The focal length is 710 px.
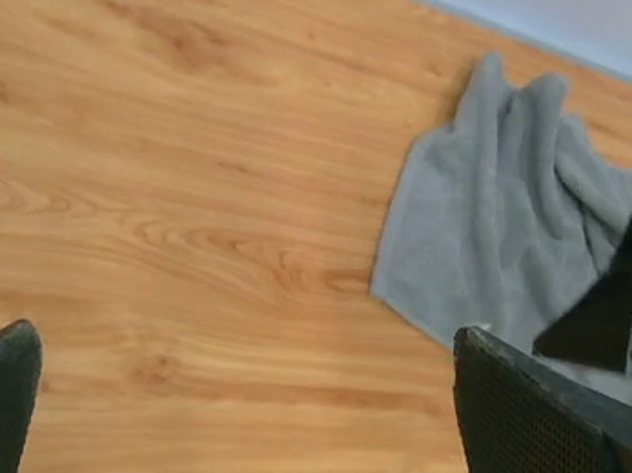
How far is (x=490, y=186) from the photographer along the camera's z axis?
0.67 metres

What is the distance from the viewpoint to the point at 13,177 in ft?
1.50

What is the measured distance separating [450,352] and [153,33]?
357 millimetres

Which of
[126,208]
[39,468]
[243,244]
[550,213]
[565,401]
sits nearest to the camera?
[565,401]

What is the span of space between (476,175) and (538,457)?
0.59 metres

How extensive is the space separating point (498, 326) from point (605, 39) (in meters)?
0.47

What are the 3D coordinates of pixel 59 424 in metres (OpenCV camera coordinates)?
(-0.154, 0.113, 0.412)

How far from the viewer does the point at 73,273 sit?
453mm

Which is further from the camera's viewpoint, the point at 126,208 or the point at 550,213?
the point at 550,213

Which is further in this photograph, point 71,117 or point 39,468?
point 71,117

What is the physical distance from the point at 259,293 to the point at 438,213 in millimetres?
207

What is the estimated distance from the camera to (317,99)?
0.64m

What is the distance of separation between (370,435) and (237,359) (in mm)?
117

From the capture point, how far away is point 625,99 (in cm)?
92.6

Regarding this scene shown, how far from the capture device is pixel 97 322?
0.45 m

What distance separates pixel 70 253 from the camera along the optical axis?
1.501 ft

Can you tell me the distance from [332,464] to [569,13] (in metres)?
0.62

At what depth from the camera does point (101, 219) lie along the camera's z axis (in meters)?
0.48

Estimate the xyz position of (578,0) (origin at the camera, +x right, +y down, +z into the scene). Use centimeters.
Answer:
(29.7, -26.9, 83.9)

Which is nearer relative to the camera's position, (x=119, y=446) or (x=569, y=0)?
(x=119, y=446)

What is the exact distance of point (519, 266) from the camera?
68.2 centimetres

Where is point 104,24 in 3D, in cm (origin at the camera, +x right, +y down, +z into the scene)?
(-16.6, -16.7, 54.7)

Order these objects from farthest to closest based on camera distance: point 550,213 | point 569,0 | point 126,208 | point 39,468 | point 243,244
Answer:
point 569,0 → point 550,213 → point 243,244 → point 126,208 → point 39,468
